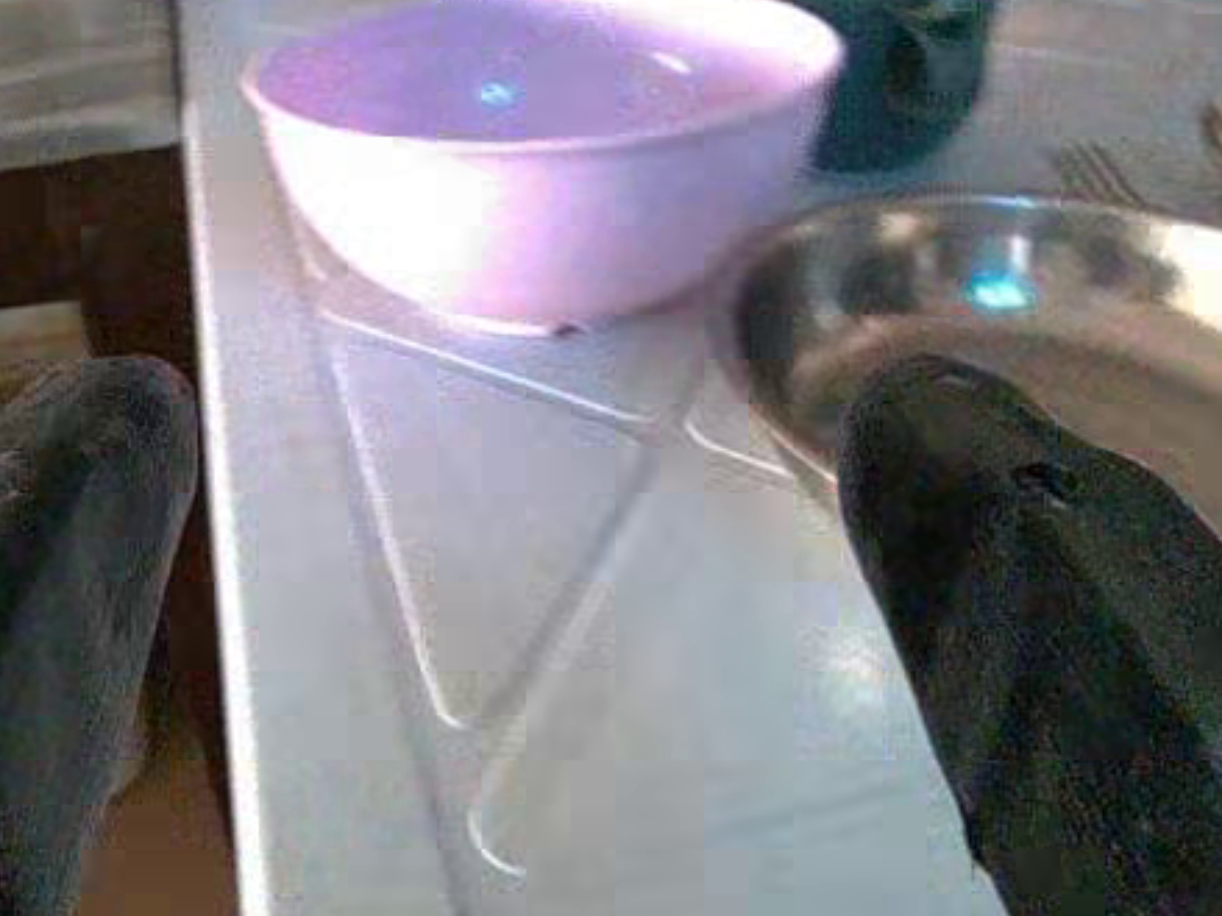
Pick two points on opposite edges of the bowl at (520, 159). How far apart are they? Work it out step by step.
Actual size ≈ 12.1 cm
Edges: (284, 184), (813, 129)
Size in pixels = √((813 − 284)² + (184 − 129)²) = 532 px
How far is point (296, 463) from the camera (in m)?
0.249
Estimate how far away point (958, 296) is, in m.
0.263
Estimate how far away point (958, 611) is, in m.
0.080
